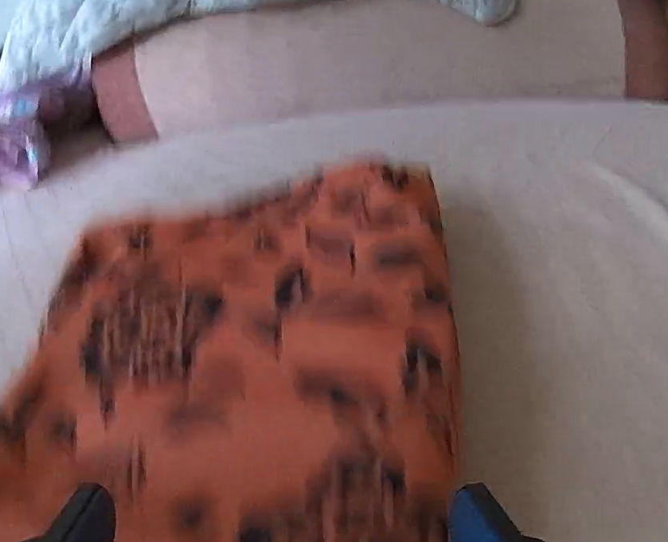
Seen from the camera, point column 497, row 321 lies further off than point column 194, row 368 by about 8cm.
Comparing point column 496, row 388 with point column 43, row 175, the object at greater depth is point column 43, row 175.
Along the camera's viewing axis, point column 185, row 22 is 50cm out.
